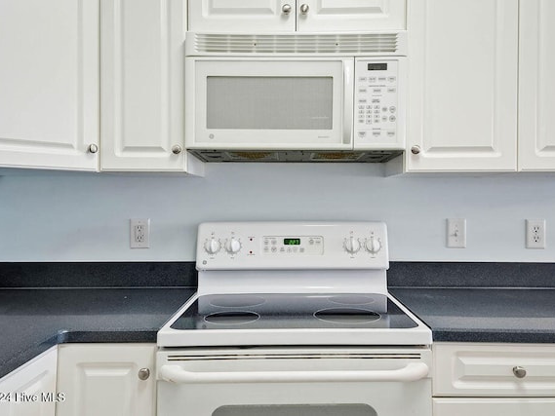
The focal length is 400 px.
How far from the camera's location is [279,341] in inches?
43.5

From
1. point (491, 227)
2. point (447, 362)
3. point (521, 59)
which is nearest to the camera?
point (447, 362)

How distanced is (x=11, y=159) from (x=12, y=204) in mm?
575

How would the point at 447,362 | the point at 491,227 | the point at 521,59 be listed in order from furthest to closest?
the point at 491,227 → the point at 521,59 → the point at 447,362

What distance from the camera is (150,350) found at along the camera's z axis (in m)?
1.13

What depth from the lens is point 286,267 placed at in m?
1.58

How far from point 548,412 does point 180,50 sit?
1.59 m

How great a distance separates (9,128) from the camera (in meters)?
1.22

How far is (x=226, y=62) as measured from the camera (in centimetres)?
134

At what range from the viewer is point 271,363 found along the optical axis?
1.10 m

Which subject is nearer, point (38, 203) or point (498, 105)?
point (498, 105)

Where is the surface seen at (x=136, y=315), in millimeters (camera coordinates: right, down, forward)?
(-445, 338, 1270)

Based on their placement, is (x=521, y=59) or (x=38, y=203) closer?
(x=521, y=59)

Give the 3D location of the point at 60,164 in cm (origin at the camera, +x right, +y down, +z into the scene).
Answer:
(-71, -14, 132)

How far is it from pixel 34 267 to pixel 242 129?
1089mm

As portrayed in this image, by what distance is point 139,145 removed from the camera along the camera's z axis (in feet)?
4.55

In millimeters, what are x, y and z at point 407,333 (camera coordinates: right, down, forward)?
(362, 351, 1107)

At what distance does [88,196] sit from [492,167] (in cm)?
158

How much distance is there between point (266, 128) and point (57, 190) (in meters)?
0.98

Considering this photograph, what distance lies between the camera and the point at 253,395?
1.10m

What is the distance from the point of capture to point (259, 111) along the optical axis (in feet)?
4.43

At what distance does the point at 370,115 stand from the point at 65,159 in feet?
3.33

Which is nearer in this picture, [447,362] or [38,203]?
[447,362]
